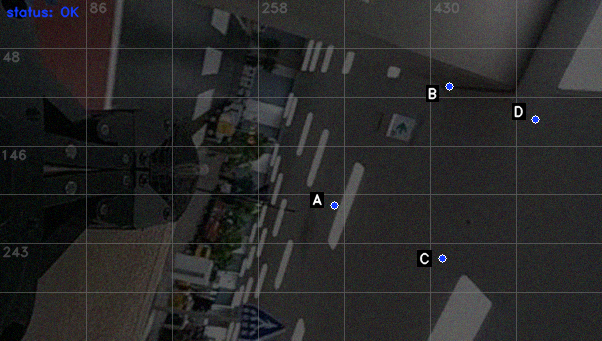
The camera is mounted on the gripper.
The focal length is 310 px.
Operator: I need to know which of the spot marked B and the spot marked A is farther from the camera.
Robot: spot marked A
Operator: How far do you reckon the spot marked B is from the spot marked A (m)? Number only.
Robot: 2.71
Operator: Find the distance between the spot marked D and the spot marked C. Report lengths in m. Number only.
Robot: 1.09
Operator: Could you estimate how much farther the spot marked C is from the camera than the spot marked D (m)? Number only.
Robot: 0.48
